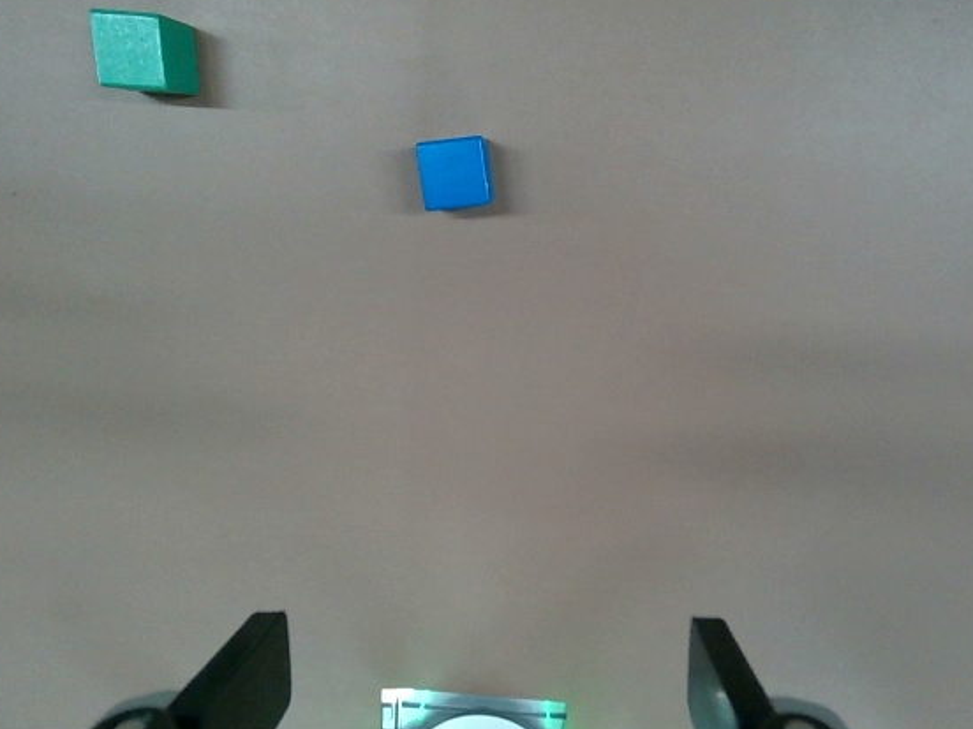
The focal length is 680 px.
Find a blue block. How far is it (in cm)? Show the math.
Position in the image: (453, 162)
Endpoints: (419, 178), (491, 169)
Size in pixels = √((491 - 419)² + (178 - 169)²) = 73 px
Physical size ≈ 5.4 cm
Depth = focal length × physical size / size in pixels = 680 × 5.4 / 73 = 50.3 cm
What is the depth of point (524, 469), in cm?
63.4
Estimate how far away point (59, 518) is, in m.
0.650
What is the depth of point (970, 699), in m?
0.718
